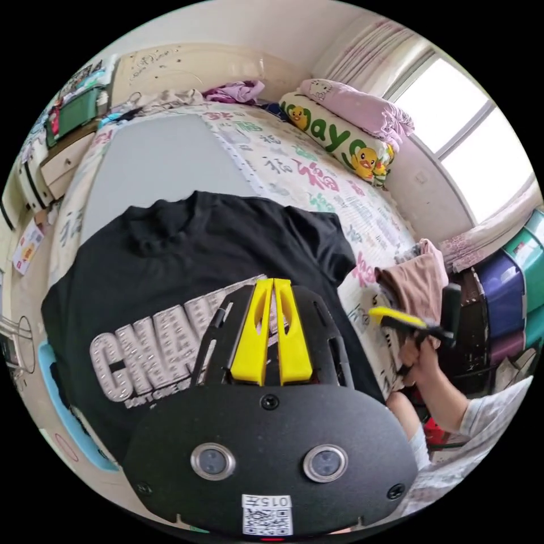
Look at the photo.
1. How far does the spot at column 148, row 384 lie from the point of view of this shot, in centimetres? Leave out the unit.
15.1
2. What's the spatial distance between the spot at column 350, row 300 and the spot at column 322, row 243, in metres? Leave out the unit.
0.156
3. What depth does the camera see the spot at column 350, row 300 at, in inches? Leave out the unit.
14.2
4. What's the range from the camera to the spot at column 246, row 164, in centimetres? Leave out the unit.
41.7
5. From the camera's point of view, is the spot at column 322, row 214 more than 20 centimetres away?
Yes.
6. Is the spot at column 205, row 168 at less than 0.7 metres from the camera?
Yes.
